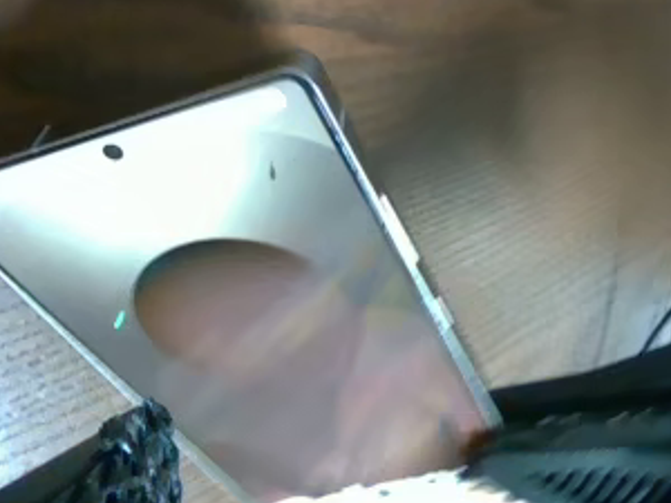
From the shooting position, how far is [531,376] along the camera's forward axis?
0.383 meters

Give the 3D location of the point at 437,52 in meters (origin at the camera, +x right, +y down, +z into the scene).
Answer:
(0.033, -0.064, 0.231)

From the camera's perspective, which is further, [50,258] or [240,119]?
[50,258]

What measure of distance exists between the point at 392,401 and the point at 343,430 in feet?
0.048

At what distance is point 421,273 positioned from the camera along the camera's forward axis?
0.151 m

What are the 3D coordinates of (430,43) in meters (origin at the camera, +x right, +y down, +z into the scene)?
(0.030, -0.066, 0.228)

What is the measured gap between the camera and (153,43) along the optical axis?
167mm

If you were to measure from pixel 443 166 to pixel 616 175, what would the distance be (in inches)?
6.04

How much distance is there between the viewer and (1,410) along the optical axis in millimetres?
180

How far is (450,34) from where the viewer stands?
232mm

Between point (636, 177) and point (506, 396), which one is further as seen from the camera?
point (636, 177)

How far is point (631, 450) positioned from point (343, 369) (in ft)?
0.244

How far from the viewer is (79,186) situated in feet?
0.446

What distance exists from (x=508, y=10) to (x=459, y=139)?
50 mm

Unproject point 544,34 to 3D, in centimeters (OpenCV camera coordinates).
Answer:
(8.1, -8.5, 27.0)

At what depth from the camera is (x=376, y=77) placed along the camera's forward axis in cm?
21.8

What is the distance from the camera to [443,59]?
0.235m

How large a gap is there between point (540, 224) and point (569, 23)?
93 millimetres

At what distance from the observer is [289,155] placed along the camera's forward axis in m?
0.128

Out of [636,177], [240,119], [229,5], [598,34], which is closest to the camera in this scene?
[240,119]

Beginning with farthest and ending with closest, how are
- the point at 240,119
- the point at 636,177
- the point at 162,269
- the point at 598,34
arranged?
the point at 636,177 > the point at 598,34 > the point at 162,269 > the point at 240,119

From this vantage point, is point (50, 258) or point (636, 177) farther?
point (636, 177)

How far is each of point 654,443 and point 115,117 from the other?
14.8cm
